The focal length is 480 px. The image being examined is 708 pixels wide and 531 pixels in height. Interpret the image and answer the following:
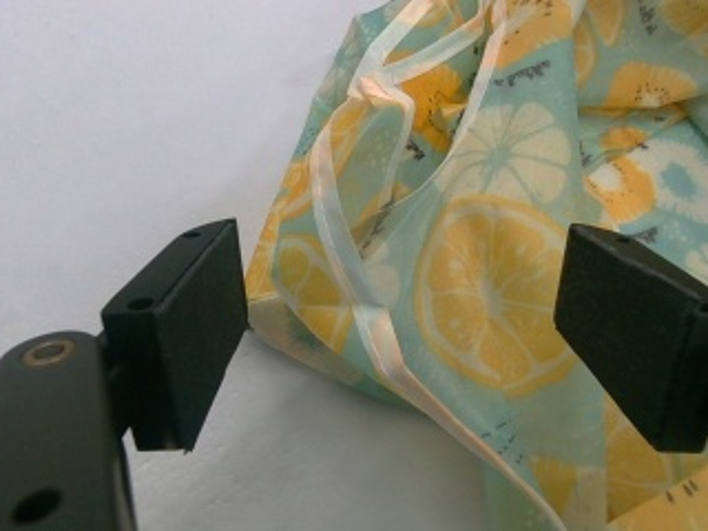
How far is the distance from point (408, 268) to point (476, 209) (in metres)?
0.024

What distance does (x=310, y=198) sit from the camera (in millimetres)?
114

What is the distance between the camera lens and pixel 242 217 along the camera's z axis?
0.184 metres

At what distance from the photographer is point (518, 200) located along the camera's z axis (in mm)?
125

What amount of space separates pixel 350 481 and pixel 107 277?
0.106 m

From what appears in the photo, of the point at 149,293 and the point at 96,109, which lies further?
the point at 96,109

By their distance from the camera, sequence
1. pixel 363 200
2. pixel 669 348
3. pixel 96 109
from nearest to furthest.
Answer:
1. pixel 669 348
2. pixel 363 200
3. pixel 96 109

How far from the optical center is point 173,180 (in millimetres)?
190

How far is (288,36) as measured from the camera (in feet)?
0.791

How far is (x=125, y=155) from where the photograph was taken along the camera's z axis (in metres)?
0.194

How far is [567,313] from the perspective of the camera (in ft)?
0.324

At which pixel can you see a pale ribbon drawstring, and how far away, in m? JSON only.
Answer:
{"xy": [332, 224], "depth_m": 0.109}

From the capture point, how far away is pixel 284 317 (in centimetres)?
14.0

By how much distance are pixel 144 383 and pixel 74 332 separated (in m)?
0.014

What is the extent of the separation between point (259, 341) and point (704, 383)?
4.83 inches

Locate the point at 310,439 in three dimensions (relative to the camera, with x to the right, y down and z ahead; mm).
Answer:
(-13, 52, 145)

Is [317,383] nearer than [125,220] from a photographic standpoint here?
Yes

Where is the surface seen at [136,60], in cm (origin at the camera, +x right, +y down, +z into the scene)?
(-10.0, -9.5, 22.4)

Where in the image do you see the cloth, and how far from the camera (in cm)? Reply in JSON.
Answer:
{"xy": [476, 275], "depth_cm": 12.2}
